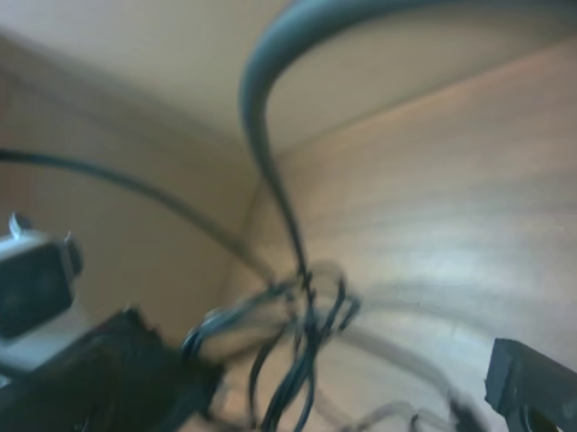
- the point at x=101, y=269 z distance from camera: 37.1 inches.
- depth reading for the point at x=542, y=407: 2.9 inches.
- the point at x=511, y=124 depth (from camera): 19.4 inches.
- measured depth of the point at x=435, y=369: 18.0 inches.
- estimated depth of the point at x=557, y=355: 14.0 inches.
